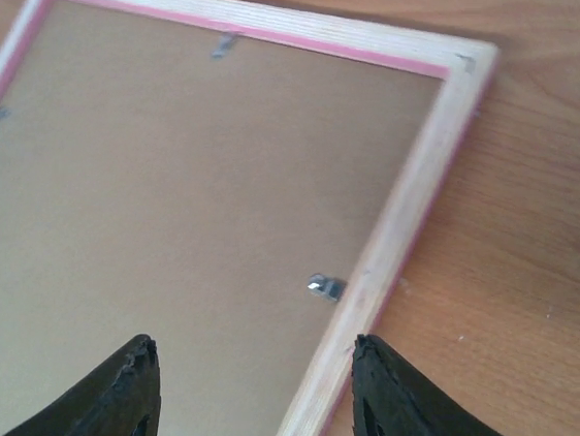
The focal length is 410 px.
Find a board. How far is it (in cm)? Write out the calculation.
Location: (138, 182)
Opposite edges: (162, 397), (229, 0)
Span in the image = √((229 - 162)² + (397 - 0)²) = 403 px
Real span ≈ 23.2 cm
Depth = focal length × real span / span in the image = 410 × 23.2 / 403 = 23.6 cm
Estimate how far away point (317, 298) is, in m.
0.192
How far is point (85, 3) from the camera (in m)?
0.319
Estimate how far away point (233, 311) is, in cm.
20.7
